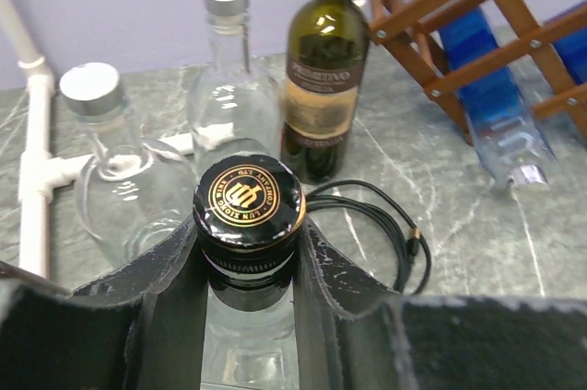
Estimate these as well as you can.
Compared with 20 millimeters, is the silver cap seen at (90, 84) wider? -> Yep.
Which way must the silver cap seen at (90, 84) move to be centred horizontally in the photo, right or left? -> right
